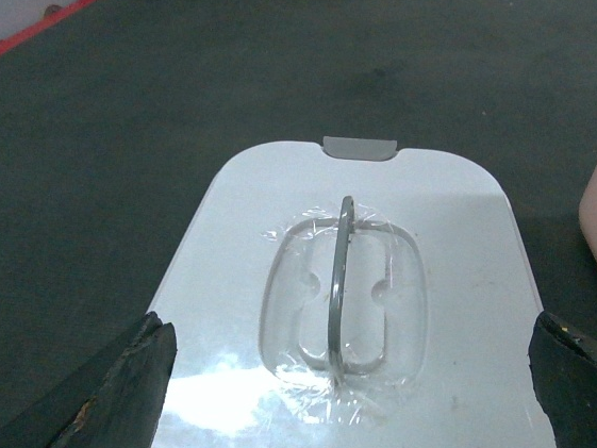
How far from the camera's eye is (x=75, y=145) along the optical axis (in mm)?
454

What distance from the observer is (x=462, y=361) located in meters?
0.210

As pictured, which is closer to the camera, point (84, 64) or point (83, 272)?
point (83, 272)

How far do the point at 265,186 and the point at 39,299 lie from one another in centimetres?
17.6

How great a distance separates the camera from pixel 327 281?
0.262 m

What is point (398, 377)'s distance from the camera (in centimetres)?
20.7

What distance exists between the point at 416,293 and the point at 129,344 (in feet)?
0.614

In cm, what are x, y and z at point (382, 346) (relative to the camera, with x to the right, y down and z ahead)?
(4.3, 6.4, 21.9)

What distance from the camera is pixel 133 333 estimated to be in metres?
0.091

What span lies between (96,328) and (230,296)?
99 mm

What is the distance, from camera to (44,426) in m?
0.067

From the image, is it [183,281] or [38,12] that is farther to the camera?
[38,12]

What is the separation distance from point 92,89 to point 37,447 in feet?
1.899

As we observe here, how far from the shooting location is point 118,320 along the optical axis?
282 millimetres

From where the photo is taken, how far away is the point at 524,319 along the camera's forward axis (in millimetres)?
224

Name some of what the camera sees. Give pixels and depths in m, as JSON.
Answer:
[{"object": "handle", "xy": [337, 282], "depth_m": 0.219}, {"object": "lid", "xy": [462, 289], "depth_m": 0.242}]

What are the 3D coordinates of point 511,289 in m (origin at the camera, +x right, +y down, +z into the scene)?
(0.121, 0.038, 0.239)

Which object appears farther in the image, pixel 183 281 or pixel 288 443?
pixel 183 281
